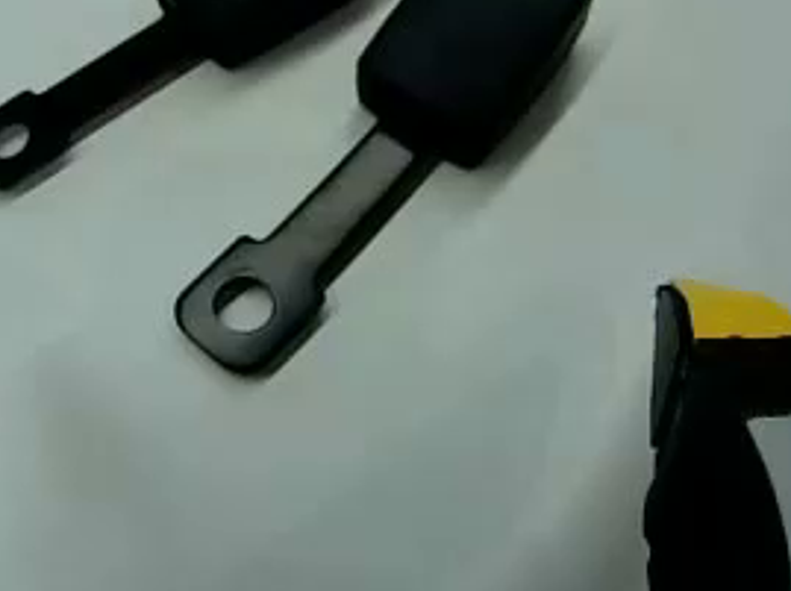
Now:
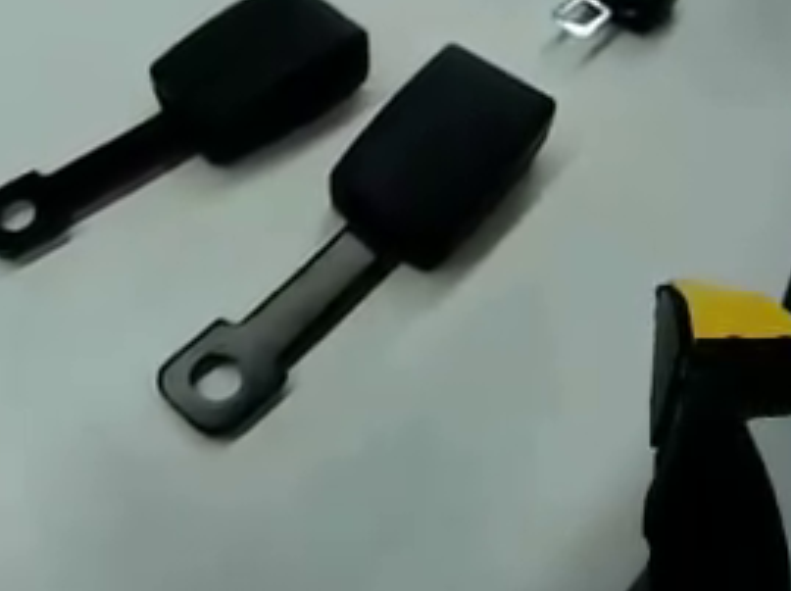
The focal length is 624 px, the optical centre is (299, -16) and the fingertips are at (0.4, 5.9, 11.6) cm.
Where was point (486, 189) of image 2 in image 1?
[529, 75]
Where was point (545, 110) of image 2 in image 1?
out of view
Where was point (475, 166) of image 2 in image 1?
[514, 49]
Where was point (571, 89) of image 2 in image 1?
out of view
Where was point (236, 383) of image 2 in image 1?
[267, 311]
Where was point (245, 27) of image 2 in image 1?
out of view
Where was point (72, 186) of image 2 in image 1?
[68, 104]
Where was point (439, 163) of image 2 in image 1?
[475, 46]
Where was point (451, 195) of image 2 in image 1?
[491, 83]
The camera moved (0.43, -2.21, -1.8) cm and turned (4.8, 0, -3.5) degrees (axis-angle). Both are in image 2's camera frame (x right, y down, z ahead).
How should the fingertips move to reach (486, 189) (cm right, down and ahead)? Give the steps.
Match in image 1: (529, 75)
Lens distortion: too large to triangulate
Estimated depth ≈ 18.1 cm
Right of the camera ≈ 5.8 cm
Down from the camera ≈ 6.4 cm
Offset = (right, down, depth) − fingertips = (5.8, 6.4, 18.1) − (0.4, 5.9, 11.6) = (5.4, 0.5, 6.5) cm
If I closed now, would that point be between the fingertips? no
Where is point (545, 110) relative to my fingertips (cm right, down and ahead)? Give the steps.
Match in image 1: out of view, so can't triangulate
Estimated depth ≈ 20.0 cm
Right of the camera ≈ 8.4 cm
Down from the camera ≈ 4.3 cm
Offset = (right, down, depth) − fingertips = (8.4, 4.3, 20.0) − (0.4, 5.9, 11.6) = (8.0, -1.6, 8.4) cm
If I closed now, would that point be between the fingertips? no
